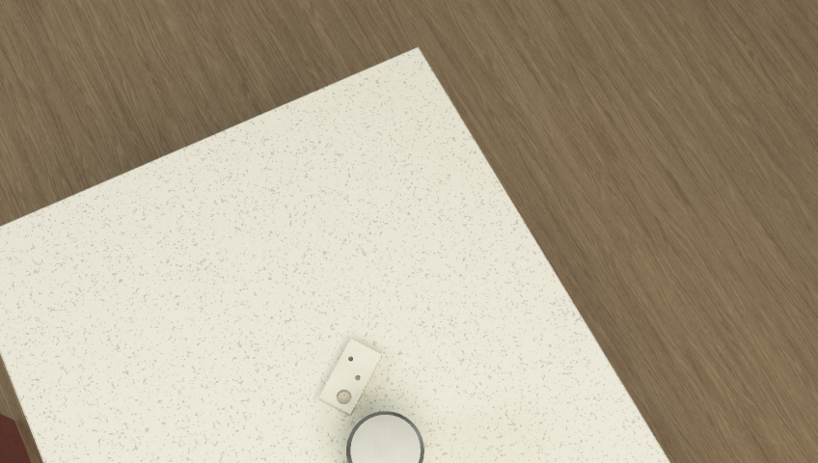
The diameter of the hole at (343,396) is 1.6 centimetres.
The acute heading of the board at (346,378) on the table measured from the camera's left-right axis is 63 deg.
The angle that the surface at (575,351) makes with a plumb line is 90 deg.
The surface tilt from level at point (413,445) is 0 deg.
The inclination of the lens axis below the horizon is 69 deg.
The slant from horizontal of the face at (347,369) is 0 deg.
